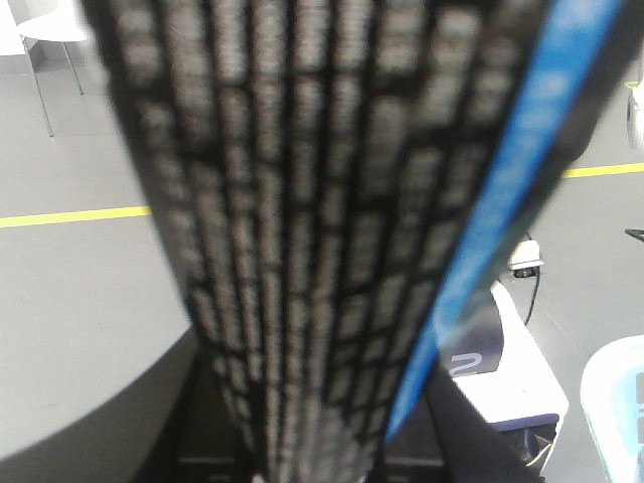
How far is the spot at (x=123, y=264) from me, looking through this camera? Approx. 1.606 meters
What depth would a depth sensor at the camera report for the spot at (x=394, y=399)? Approx. 0.065 meters
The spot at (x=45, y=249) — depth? Approx. 1.680 meters
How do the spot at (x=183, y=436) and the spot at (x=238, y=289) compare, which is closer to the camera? The spot at (x=238, y=289)
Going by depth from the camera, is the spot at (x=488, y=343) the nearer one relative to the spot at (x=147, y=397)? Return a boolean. False
